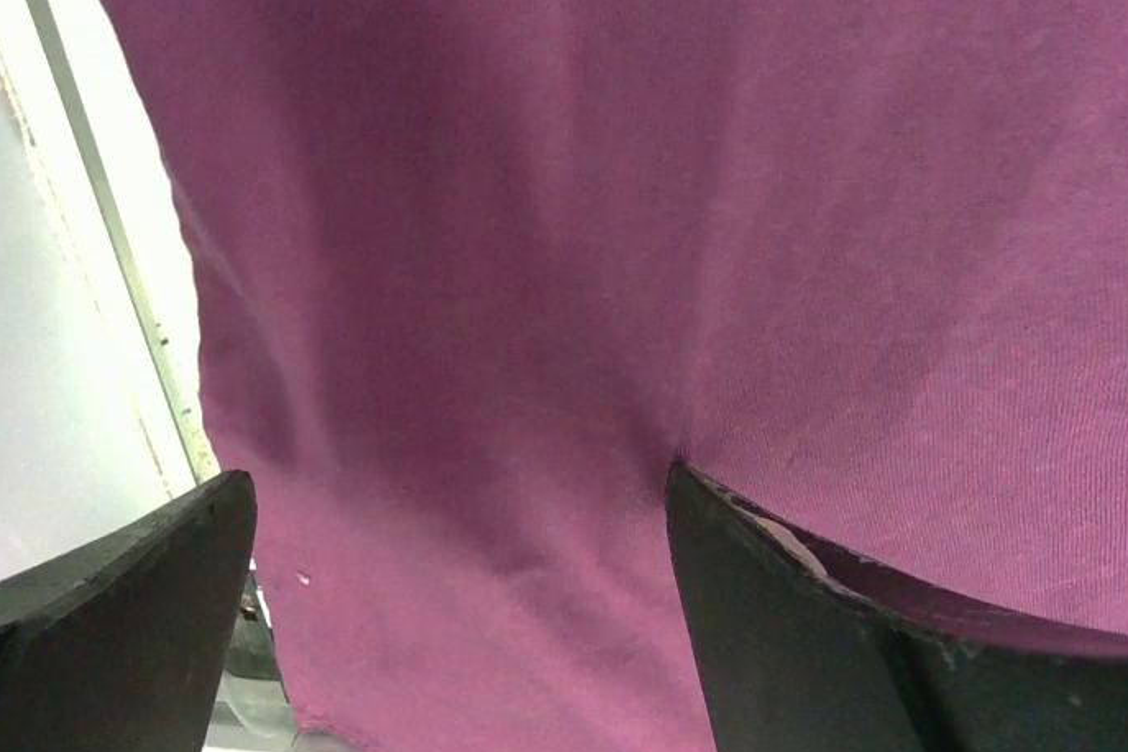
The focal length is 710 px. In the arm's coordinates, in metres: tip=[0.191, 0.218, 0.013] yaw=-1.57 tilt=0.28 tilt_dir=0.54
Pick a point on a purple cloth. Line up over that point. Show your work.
Purple cloth: at (606, 235)
Going straight down, the gripper lands at: (460, 467)
Error right in the image ~ 0.025 m
Error up in the image ~ 0.055 m
Image right, in the arm's axes = (cos(yaw), sin(yaw)) = (cos(-1.57), sin(-1.57)) = (0.001, -1.000)
Image up, in the arm's axes = (-sin(yaw), cos(yaw)) = (1.000, 0.001)
Move = error right * image right + error up * image up = 0.025 * (0.001, -1.000) + 0.055 * (1.000, 0.001) = (0.055, -0.025) m
New position = tip + move = (0.191, 0.218) + (0.055, -0.025) = (0.246, 0.193) m
Distance to move = sqrt(0.055**2 + (-0.025)**2) = 0.060 m
Lined up before the move (within 0.02 m)? 0.060 >= 0.02, so no
